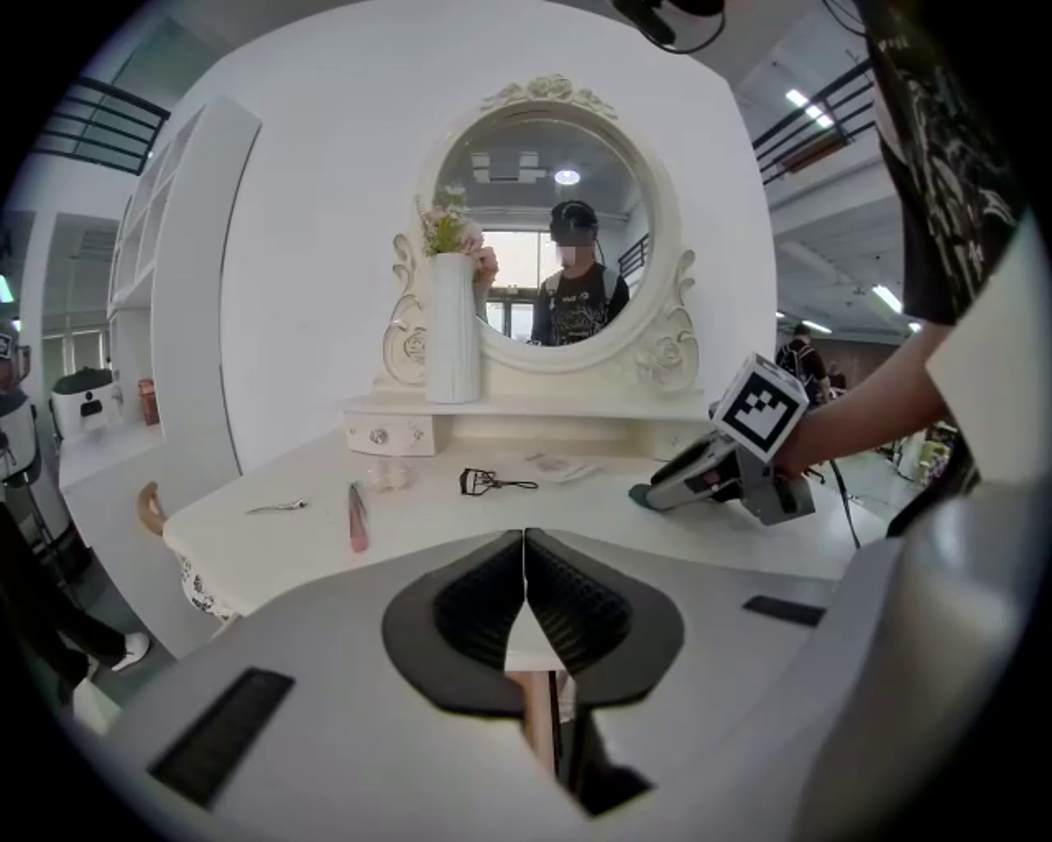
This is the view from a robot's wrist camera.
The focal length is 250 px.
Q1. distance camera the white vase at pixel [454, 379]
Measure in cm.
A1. Its depth is about 38.3 cm.

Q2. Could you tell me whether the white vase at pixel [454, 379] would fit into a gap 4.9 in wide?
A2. yes

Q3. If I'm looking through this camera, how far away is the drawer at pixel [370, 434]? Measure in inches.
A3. It's about 14.7 in away.

